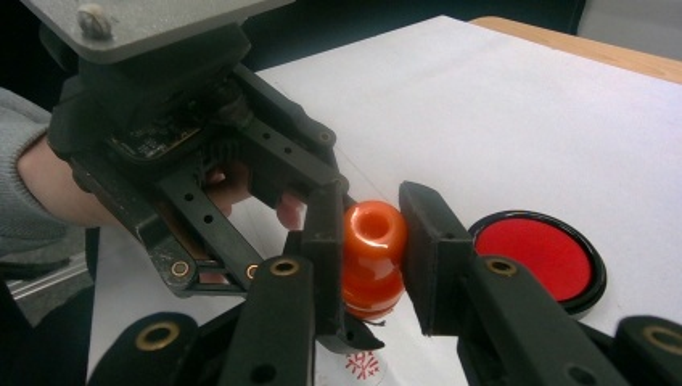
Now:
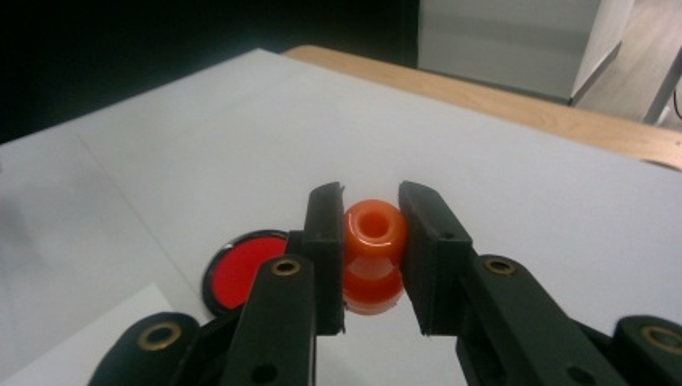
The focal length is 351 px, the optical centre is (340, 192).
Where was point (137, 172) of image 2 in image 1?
[345, 127]
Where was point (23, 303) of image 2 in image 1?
[267, 235]
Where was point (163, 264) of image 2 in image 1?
hidden
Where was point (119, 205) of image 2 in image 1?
[335, 156]
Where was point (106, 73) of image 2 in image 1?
[299, 27]
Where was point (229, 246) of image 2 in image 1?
[486, 222]
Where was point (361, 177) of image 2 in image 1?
[623, 170]
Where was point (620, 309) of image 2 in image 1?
out of view
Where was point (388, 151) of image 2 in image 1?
[653, 144]
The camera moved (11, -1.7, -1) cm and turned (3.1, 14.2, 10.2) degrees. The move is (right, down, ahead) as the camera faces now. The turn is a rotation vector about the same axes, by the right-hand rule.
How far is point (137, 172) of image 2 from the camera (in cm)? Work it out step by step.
Match in image 1: (345, 127)
Lens distortion: small
Without the rotation = (345, 127) rotated by (-3.1, -14.2, -10.2) degrees = (247, 153)
Shift in x = 247 - 137 = 110 px
Pixels from centre = 247 - 340 = -93 px
Depth = (focal length * move right - pixels from centre * move ahead) / shift = (351 * 11 - (-93) * (-1)) / 110 = (3861 - 93) / 110 = 3768 / 110 = 34.3 cm
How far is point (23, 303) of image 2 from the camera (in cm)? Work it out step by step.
Match in image 1: (267, 235)
Lens distortion: small
Without the rotation = (267, 235) rotated by (-3.1, -14.2, -10.2) degrees = (180, 281)
Shift in x = 180 - 23 = 157 px
Pixels from centre = 180 - 340 = -160 px
Depth = (focal length * move right - pixels from centre * move ahead) / shift = (351 * 11 - (-160) * (-1)) / 157 = (3861 - 160) / 157 = 3701 / 157 = 23.6 cm
